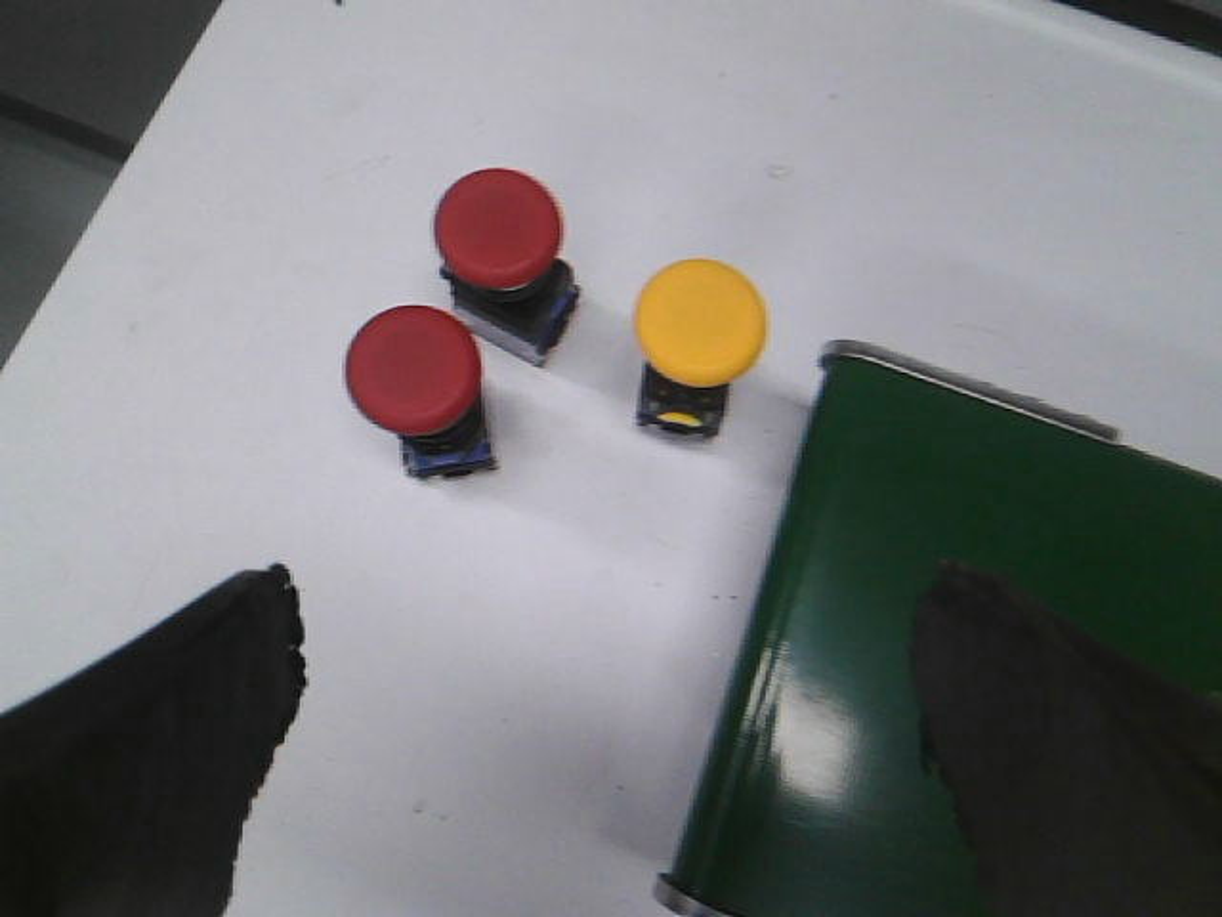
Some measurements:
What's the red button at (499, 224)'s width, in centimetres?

3.6 cm

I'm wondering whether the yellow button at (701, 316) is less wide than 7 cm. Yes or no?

yes

